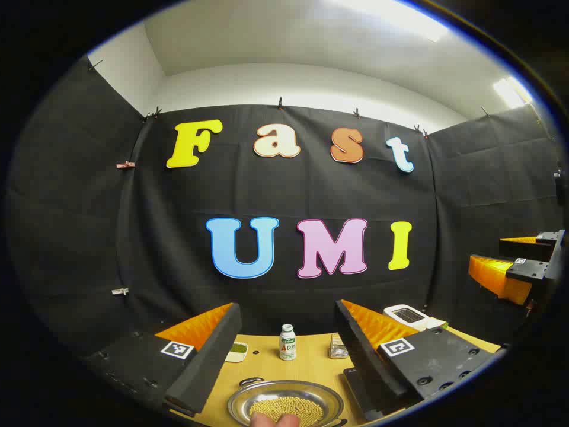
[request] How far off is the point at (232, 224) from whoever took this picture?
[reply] Roughly 836 millimetres.
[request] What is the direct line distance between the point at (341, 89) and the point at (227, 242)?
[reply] Roughly 1592 millimetres.
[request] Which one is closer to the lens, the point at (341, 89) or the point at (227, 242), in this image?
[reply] The point at (227, 242).
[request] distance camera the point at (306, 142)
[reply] Roughly 945 millimetres.
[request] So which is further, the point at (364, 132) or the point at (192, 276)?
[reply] The point at (364, 132).
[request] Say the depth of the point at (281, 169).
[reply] Roughly 910 millimetres.
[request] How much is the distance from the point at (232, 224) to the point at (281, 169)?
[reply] Roughly 383 millimetres.
